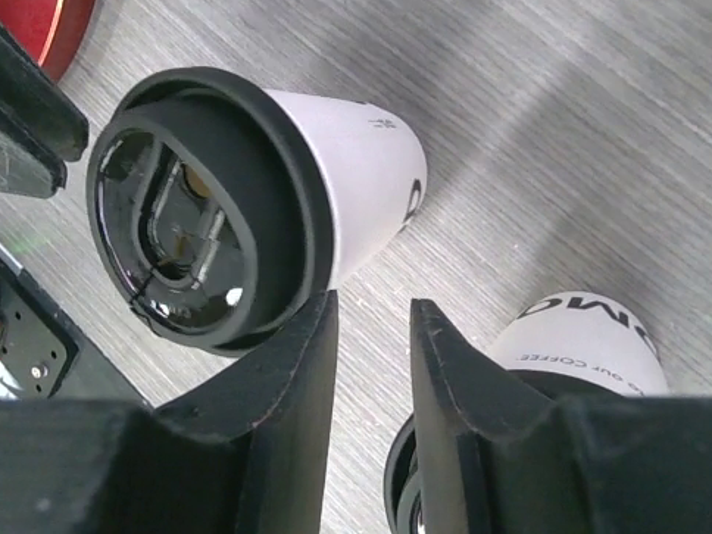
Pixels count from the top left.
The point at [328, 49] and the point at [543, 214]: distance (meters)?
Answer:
0.123
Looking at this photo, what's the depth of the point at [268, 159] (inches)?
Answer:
6.0
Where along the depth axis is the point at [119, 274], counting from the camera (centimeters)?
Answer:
17.9
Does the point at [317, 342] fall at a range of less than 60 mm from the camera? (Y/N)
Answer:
N.
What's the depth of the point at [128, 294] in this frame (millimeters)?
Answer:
180
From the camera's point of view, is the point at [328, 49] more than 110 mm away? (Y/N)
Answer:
Y.
